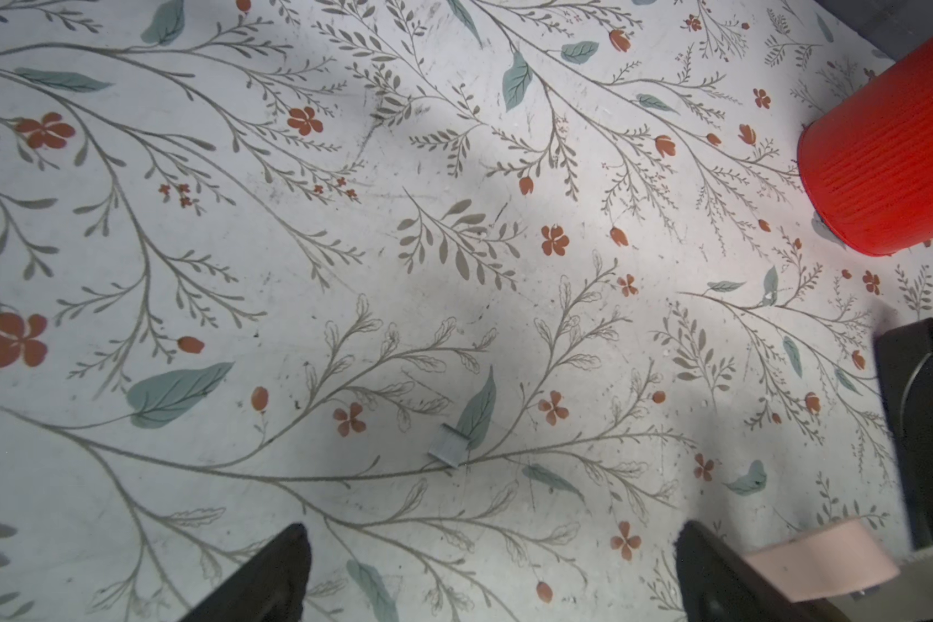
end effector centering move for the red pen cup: right 24.1 cm, up 7.5 cm
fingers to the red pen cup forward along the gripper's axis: 16.6 cm
